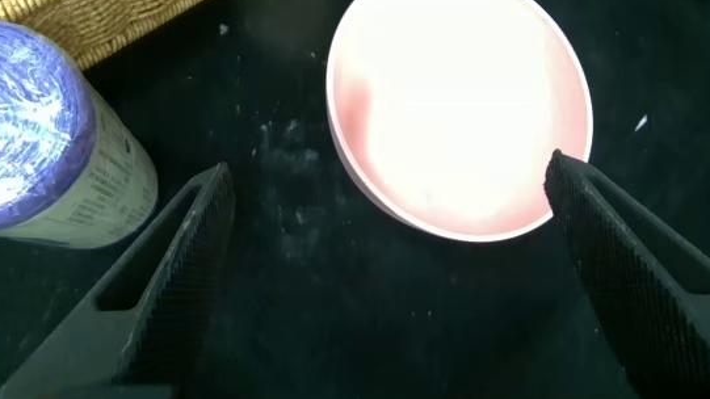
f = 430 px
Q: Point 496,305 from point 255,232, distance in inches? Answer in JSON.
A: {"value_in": 6.3}
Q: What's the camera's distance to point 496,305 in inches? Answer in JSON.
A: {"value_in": 10.9}
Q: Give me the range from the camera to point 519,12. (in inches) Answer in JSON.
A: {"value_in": 9.3}
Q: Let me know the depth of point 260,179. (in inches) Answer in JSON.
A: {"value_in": 9.9}
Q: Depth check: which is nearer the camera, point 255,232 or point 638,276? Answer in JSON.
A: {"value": "point 638,276"}
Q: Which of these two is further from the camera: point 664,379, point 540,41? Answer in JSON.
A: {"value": "point 540,41"}
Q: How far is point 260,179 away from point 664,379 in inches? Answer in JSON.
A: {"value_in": 8.3}
